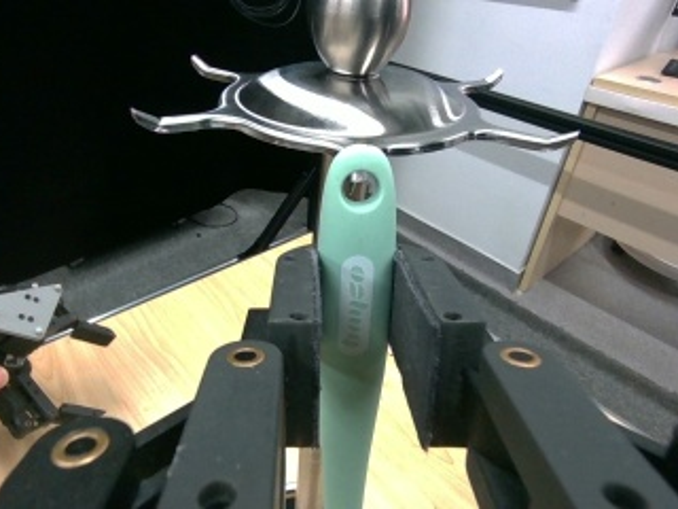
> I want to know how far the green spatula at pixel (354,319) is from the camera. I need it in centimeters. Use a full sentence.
The camera depth at the green spatula at pixel (354,319) is 10.5 cm.
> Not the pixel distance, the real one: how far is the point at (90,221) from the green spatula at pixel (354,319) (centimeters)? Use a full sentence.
The real-world distance between the point at (90,221) and the green spatula at pixel (354,319) is approximately 165.4 cm.
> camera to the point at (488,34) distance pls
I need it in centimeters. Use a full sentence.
From the viewpoint of this photo, the point at (488,34) is 145.2 cm away.
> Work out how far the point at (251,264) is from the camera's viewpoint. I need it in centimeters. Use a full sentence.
Relative to the camera, the point at (251,264) sits at a depth of 71.6 cm.
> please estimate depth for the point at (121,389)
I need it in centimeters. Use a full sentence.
The distance between the camera and the point at (121,389) comes out to 51.0 cm.
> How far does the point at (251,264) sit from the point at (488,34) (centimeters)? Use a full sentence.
The point at (251,264) lies at a distance from the point at (488,34) of about 117.9 cm.
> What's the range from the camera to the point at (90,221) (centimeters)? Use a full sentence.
The distance between the camera and the point at (90,221) comes out to 151.8 cm.
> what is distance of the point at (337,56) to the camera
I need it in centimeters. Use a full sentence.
The point at (337,56) lies at roughly 13.5 cm from the camera.
